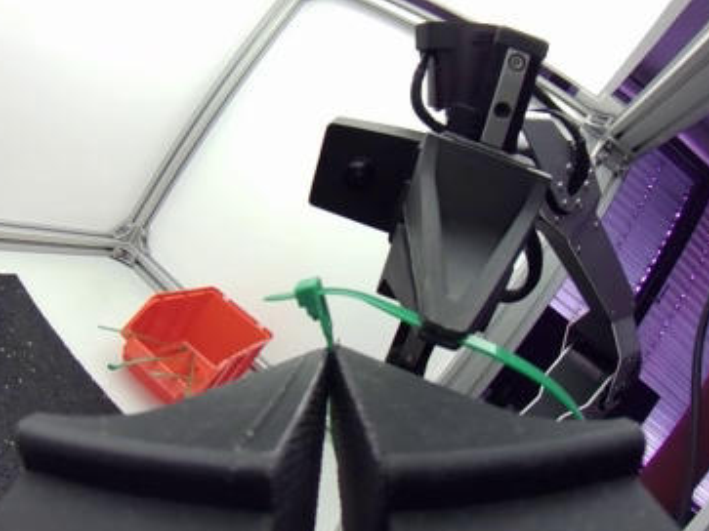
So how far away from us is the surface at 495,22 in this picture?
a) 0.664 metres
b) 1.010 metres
a
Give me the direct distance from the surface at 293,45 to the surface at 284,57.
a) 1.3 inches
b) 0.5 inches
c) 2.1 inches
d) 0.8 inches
a
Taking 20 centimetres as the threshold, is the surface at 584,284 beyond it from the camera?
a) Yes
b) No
a
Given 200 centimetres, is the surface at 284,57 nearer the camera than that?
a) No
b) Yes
b
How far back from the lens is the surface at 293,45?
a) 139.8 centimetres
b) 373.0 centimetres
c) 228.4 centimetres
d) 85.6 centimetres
d
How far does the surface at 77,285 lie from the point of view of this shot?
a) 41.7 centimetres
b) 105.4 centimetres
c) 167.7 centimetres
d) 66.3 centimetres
d
